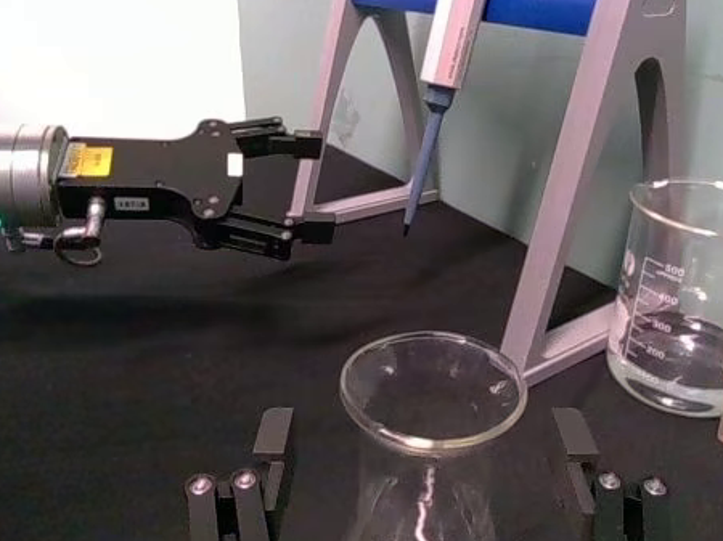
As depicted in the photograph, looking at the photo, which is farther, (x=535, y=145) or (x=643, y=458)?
(x=535, y=145)

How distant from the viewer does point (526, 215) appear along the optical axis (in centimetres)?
56.4

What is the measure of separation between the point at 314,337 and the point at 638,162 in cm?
26.5

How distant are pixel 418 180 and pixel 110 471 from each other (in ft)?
0.837

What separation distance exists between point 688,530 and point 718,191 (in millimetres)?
197

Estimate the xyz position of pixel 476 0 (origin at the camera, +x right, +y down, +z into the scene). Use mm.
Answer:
(72, -168, 380)

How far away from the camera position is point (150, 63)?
994 millimetres

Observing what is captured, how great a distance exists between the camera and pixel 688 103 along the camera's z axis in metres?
0.403

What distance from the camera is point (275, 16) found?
2.967ft

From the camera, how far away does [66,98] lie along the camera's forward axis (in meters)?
0.964

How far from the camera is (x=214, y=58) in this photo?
3.397 ft

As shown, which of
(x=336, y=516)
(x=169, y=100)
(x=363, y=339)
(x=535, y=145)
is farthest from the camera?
(x=169, y=100)

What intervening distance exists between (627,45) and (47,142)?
0.307 m

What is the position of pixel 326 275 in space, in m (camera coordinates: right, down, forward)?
(-0.027, 0.003, 0.510)

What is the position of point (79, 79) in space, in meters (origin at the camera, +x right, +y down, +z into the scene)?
(-0.428, -0.291, 0.960)

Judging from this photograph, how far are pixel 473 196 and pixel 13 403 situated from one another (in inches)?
16.58

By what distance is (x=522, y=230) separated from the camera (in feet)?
1.874

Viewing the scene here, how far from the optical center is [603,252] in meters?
0.497

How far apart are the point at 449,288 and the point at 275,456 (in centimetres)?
35.4

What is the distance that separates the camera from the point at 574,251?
520mm

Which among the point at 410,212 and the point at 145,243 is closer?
the point at 410,212

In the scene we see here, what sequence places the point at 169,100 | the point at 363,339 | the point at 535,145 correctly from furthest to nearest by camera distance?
the point at 169,100
the point at 535,145
the point at 363,339

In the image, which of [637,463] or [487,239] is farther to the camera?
[487,239]
